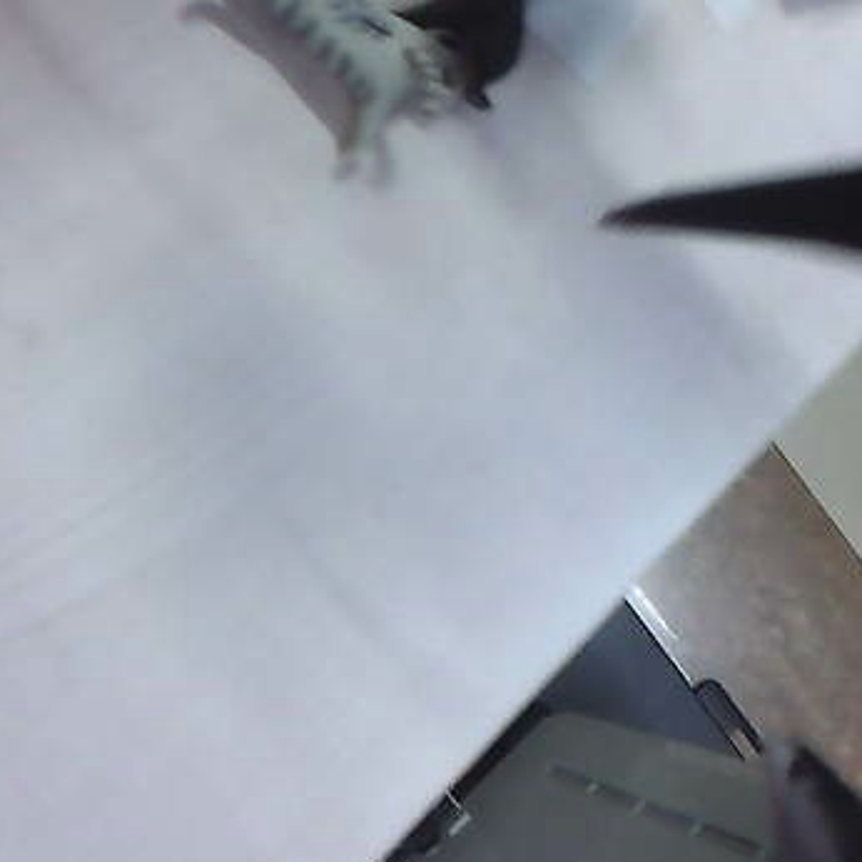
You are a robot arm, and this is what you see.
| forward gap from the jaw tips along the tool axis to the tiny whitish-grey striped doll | 19.5 cm |
